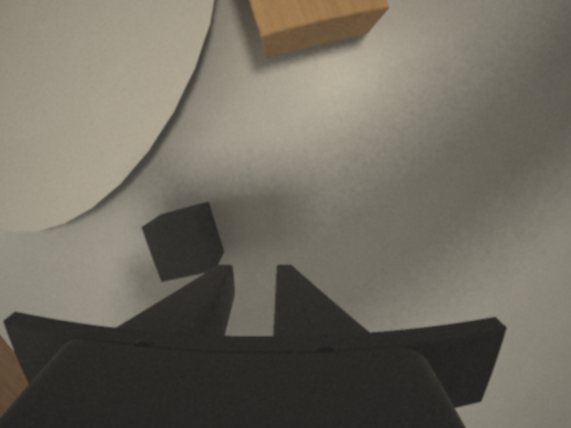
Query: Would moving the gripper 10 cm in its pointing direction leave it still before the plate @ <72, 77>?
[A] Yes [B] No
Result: [B] No
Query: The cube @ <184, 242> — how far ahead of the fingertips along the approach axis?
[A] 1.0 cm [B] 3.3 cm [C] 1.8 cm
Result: [B] 3.3 cm
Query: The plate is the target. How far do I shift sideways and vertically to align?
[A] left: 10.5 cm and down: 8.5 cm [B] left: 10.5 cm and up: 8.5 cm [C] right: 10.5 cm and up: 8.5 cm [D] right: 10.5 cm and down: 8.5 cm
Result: [B] left: 10.5 cm and up: 8.5 cm
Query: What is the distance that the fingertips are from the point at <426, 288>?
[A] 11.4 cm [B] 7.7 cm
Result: [A] 11.4 cm
